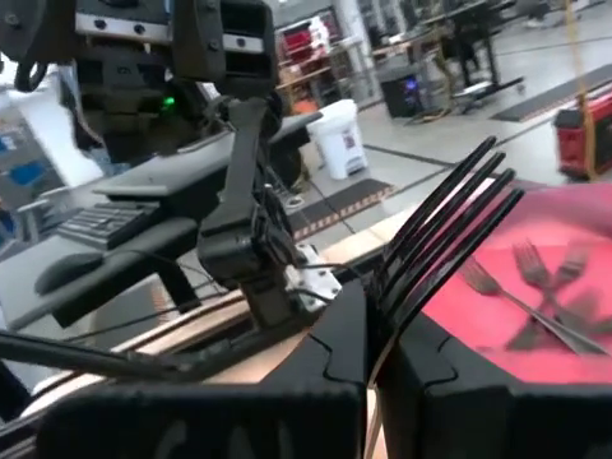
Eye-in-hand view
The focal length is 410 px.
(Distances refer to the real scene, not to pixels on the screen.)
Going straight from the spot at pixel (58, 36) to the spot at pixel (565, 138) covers 99.4 in.
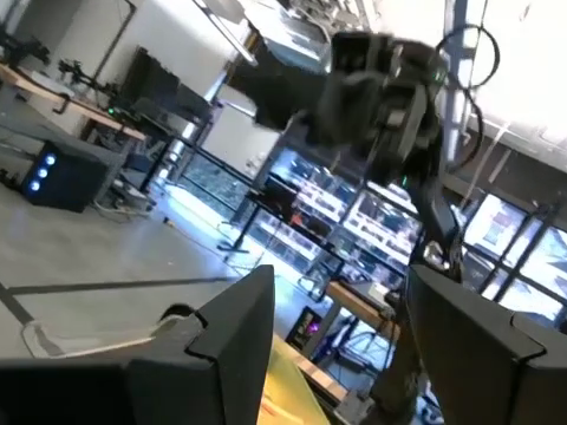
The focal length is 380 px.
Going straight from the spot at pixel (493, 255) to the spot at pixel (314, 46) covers 127.1 in.
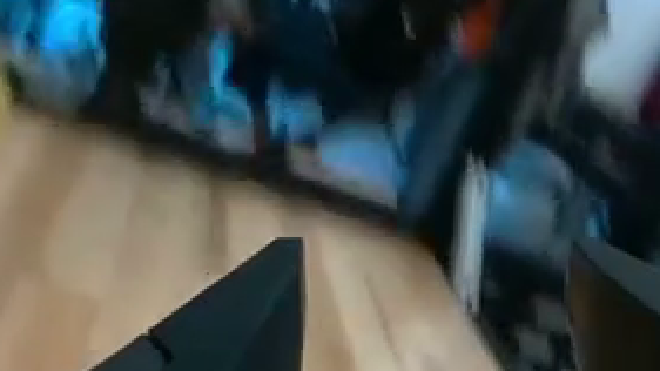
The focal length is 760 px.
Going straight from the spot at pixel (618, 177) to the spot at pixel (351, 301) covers 16.4 in.
